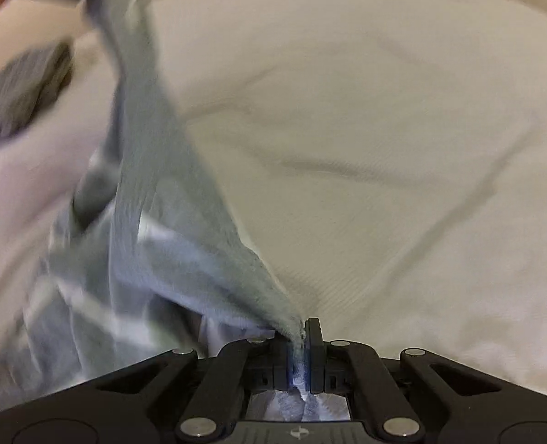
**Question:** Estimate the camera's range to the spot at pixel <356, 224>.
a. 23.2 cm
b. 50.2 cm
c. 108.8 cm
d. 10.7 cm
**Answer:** a. 23.2 cm

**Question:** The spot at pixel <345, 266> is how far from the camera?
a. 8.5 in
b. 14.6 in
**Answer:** a. 8.5 in

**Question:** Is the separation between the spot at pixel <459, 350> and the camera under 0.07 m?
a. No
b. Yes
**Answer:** a. No

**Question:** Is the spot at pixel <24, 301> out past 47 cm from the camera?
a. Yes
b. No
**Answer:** b. No

